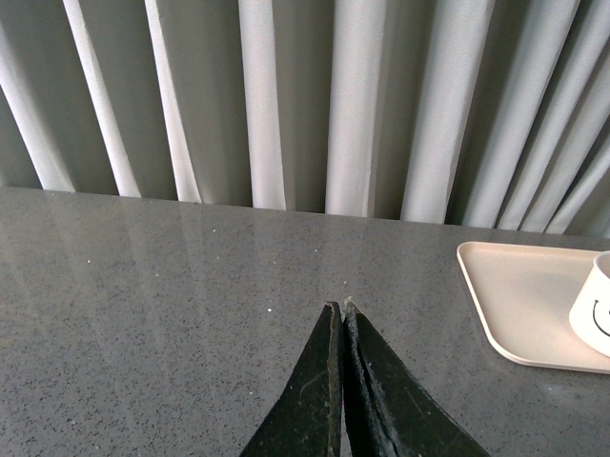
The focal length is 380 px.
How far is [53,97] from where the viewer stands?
62.7cm

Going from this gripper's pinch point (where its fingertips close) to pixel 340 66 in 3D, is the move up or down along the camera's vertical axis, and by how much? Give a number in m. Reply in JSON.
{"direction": "up", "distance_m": 0.250}

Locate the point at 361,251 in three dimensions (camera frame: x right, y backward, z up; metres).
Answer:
(0.086, -0.567, -0.026)

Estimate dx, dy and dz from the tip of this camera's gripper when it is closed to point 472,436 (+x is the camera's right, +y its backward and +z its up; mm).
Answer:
(137, -226, -155)

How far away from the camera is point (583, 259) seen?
1.830 feet

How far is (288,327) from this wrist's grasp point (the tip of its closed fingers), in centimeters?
33.9

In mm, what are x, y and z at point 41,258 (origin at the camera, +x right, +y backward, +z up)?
(-372, -534, -34)

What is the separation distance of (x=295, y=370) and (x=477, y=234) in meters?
0.61

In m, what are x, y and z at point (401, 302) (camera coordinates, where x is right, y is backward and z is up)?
(0.121, -0.472, -0.085)

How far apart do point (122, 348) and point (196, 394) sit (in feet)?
0.34

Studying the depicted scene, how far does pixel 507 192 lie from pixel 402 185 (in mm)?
164

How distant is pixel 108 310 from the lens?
44.5 centimetres

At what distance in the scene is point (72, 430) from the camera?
32.3 cm

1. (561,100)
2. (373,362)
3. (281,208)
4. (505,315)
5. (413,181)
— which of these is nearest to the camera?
(373,362)

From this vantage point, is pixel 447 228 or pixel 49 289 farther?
pixel 447 228

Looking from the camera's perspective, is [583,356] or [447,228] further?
[447,228]

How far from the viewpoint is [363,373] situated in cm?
7.4

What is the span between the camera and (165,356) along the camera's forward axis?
15.35 inches

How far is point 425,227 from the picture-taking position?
0.64m

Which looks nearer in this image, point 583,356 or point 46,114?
point 583,356

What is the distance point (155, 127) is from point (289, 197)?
10.07 inches

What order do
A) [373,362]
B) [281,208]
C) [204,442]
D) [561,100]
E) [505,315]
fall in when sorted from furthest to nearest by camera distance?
[281,208], [561,100], [505,315], [204,442], [373,362]

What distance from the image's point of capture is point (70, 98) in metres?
0.64

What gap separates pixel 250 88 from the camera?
21.54 inches

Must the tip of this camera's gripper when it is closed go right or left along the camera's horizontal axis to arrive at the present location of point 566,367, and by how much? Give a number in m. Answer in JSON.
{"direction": "right", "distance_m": 0.254}

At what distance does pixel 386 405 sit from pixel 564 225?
2.250 feet

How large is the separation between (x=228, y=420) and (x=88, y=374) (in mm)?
151
